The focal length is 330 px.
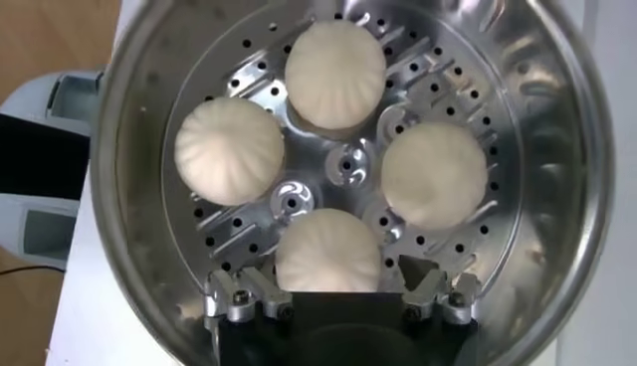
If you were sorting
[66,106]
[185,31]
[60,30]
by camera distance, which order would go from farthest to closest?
[60,30]
[66,106]
[185,31]

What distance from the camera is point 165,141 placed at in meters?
0.24

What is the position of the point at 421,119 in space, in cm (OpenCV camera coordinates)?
(7.7, -5.0, 25.4)

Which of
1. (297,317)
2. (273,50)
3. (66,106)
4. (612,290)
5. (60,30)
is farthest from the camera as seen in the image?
(60,30)

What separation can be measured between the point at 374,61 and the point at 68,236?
3.282 feet

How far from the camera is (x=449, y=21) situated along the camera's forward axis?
0.25 m

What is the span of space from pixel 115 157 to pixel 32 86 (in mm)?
1018

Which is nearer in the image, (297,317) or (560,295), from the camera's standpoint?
(297,317)

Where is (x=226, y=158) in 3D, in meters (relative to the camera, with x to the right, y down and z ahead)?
(-0.059, -0.016, 0.201)

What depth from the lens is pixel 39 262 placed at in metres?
0.88

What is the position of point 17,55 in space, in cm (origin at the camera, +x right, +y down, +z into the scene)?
(-105.4, -44.7, 112.2)

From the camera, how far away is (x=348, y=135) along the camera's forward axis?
9.91 inches

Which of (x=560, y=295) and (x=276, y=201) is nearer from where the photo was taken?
(x=560, y=295)

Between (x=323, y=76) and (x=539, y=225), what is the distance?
175mm

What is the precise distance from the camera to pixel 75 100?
36.97 inches

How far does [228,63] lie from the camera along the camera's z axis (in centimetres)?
25.9

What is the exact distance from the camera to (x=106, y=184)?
182 millimetres

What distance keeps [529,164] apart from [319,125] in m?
0.15

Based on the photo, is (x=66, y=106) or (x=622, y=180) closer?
(x=622, y=180)

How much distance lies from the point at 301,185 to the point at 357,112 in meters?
0.07

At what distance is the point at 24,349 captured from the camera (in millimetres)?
1083

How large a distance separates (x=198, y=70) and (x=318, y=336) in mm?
217

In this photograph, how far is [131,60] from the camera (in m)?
0.19
